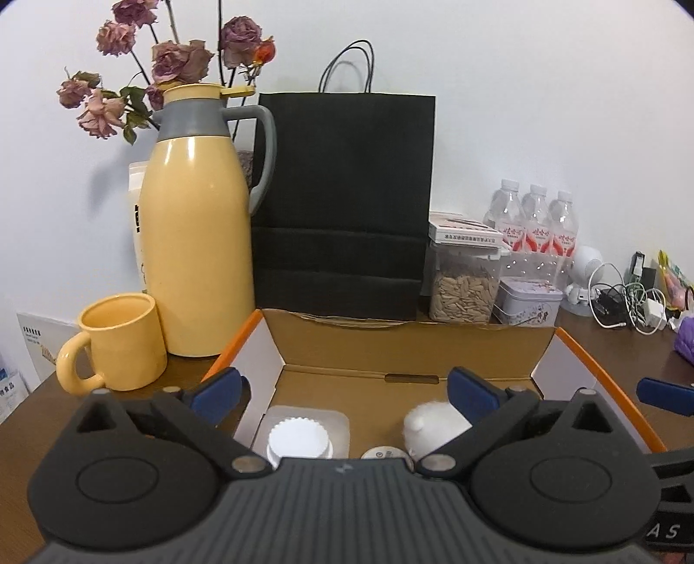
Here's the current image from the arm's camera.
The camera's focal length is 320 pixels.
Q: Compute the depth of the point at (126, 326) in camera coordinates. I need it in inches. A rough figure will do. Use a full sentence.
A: The point at (126, 326) sits 10 inches from the camera.
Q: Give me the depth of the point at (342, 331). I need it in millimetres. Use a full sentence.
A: The point at (342, 331) appears at a camera distance of 321 millimetres.
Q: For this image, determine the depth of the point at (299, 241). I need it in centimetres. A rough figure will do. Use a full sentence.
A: The distance from the camera to the point at (299, 241) is 46 centimetres.
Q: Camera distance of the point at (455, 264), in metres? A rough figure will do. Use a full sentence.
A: The estimated depth of the point at (455, 264) from the camera is 0.44 metres.
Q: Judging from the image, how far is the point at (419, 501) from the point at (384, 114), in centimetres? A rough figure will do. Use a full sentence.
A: Going straight from the point at (419, 501) to the point at (384, 114) covers 44 centimetres.
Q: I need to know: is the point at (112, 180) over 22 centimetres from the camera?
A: Yes
